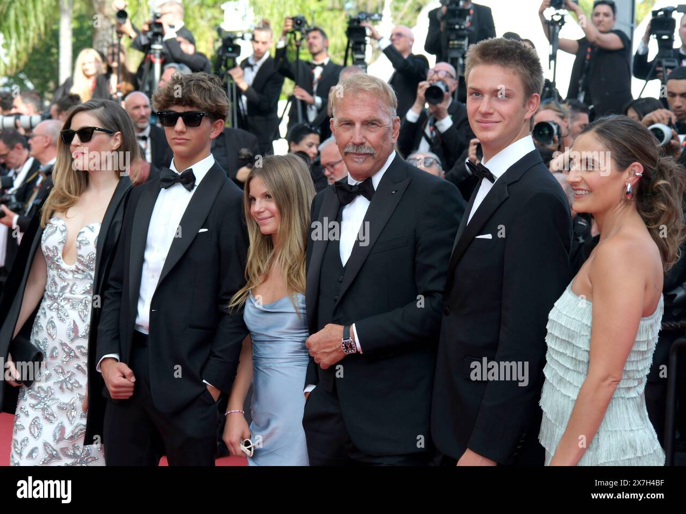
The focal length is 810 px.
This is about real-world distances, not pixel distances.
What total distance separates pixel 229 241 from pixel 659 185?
147 cm

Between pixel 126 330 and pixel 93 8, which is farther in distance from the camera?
pixel 93 8

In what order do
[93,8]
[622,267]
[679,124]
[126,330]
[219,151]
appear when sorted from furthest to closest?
[93,8] → [219,151] → [679,124] → [126,330] → [622,267]

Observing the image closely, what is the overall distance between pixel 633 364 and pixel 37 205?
8.24ft

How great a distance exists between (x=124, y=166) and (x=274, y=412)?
3.92 feet

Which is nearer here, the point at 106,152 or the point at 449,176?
the point at 106,152

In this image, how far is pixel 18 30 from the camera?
61.5 feet

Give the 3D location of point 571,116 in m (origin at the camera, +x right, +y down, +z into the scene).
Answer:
(1.56, -0.96, 5.51)

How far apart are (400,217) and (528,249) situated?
0.48 metres

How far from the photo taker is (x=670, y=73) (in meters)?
5.08

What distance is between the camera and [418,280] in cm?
248

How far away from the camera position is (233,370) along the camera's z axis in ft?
9.43

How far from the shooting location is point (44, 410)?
10.4 ft

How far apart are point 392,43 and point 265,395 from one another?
4.49 m

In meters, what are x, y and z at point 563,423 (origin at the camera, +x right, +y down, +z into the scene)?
(0.59, 0.45, 2.17)

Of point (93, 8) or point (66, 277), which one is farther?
point (93, 8)

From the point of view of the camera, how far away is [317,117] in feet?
21.6

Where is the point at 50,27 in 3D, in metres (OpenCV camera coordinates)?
(-7.09, -5.57, 19.52)

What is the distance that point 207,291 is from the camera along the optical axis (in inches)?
113

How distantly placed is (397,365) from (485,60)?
0.96 meters

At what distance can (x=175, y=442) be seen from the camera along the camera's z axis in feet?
9.18

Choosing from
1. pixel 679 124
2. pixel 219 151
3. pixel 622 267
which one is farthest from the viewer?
pixel 219 151

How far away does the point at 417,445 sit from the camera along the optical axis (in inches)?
95.1
